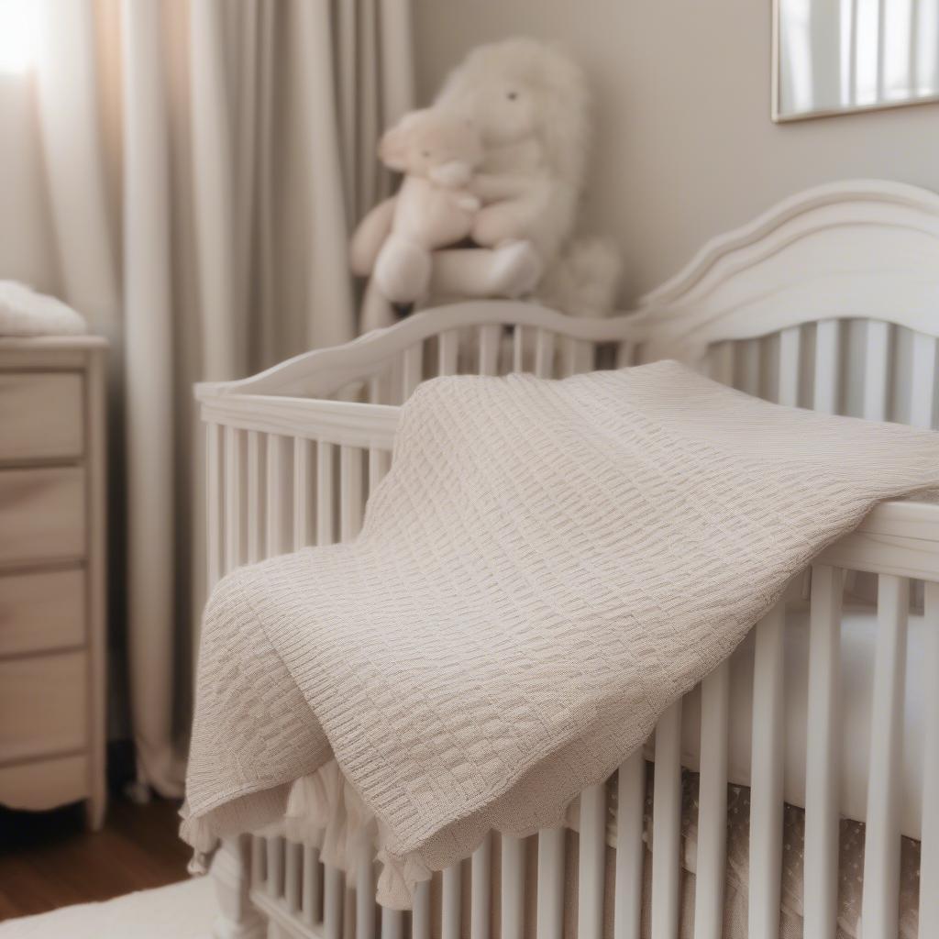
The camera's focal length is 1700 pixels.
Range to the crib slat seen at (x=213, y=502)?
around 8.9 feet
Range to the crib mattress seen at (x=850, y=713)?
around 6.4 feet
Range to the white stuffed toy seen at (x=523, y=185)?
around 10.2 feet
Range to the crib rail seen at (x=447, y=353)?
around 9.7 feet
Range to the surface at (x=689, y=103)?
around 10.1 feet
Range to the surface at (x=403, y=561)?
around 7.1 feet
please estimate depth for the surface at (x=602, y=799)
around 6.8 feet
